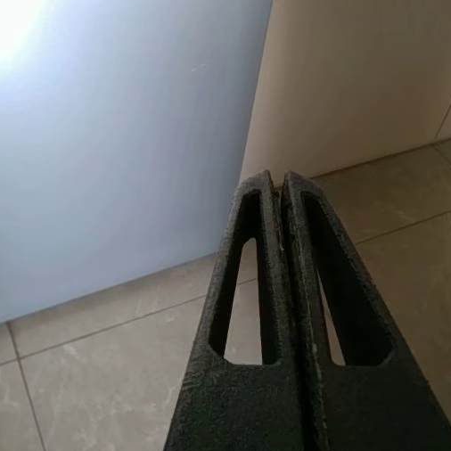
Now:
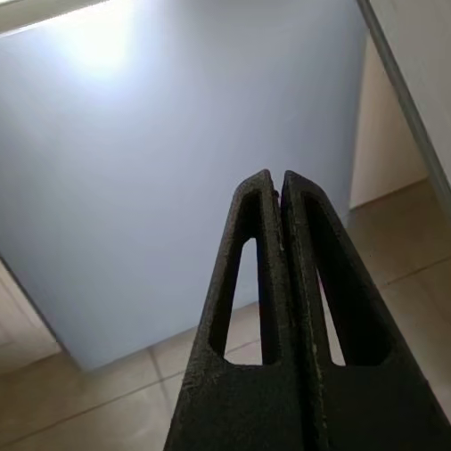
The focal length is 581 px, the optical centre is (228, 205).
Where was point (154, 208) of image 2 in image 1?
[31, 150]
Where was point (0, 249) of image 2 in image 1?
out of view
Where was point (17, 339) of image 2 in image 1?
out of view
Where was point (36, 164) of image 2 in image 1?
out of view
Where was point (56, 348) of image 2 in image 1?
out of view
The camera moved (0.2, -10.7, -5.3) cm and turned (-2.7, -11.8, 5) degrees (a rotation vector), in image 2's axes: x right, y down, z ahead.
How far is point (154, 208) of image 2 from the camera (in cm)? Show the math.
In image 1: (31, 150)
Lens distortion: small
Corrected for the turn = (31, 150) rotated by (2.7, 11.8, -5) degrees = (152, 137)
Shift in y = 137 − 208 = -71 px
Pixels from centre = 137 − 205 = -68 px
Depth = (focal length × move down − pixels from centre × move ahead) ÷ shift = (581 × (-10.7) − (-68) × (-5.3)) ÷ (-71) = (-6216.7 − 360.4) ÷ (-71) = -6577.1 ÷ (-71) = 92.6 cm
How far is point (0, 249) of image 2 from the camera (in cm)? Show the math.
In image 1: out of view, so can't triangulate
Depth ≈ 86.8 cm
